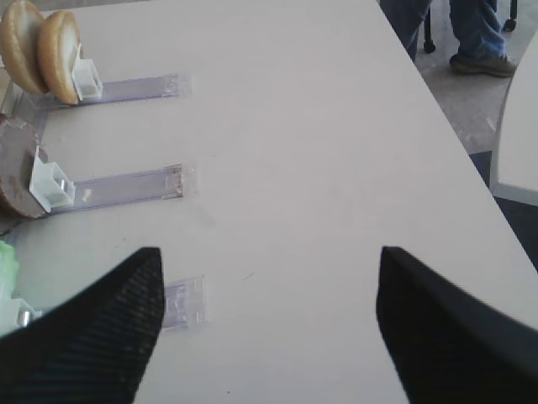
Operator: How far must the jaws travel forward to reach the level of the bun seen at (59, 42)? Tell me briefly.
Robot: 33.4 cm or so.
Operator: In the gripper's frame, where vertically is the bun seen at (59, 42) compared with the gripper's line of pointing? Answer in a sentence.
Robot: Nudge it 5.2 cm up.
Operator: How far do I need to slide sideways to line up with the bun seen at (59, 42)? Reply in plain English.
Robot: Roughly 20.9 cm to the left for the bun seen at (59, 42).
